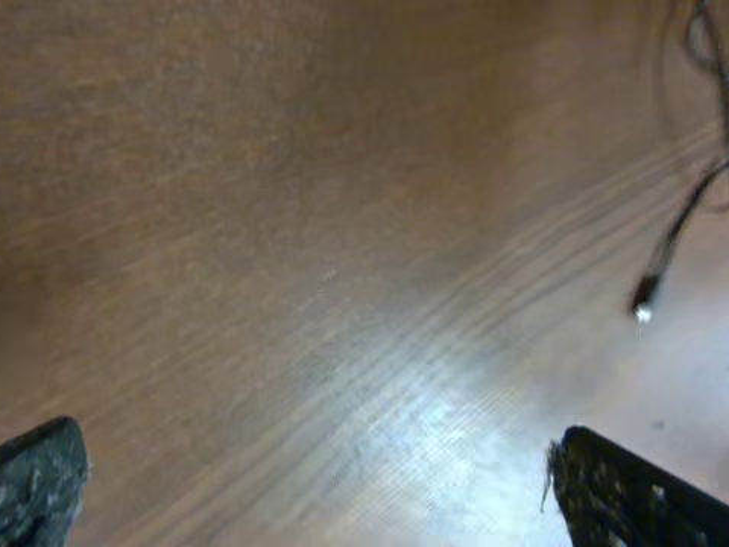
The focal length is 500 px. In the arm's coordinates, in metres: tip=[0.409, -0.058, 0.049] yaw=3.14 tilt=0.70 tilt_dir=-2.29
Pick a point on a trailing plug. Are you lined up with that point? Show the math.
Trailing plug: at (644, 304)
Going straight down, the gripper lands at: (228, 393)
Offset right in the picture: about 0.239 m
Offset up in the picture: about 0.027 m
Picture right, in the arm's axes = (cos(yaw), sin(yaw)) = (cos(3.14), sin(3.14)) = (-1.000, 0.002)
Picture up, in the arm's axes = (-sin(yaw), cos(yaw)) = (-0.002, -1.000)
Move = offset right * picture right + offset up * picture up = 0.239 * (-1.000, 0.002) + 0.027 * (-0.002, -1.000) = (-0.239, -0.027) m
New position = tip + move = (0.409, -0.058) + (-0.239, -0.027) = (0.170, -0.085) m
Distance to move = sqrt((-0.239)^2 + (-0.027)^2) = 0.241 m
Lined up (within 0.02 m)? 0.241 >= 0.02, so no
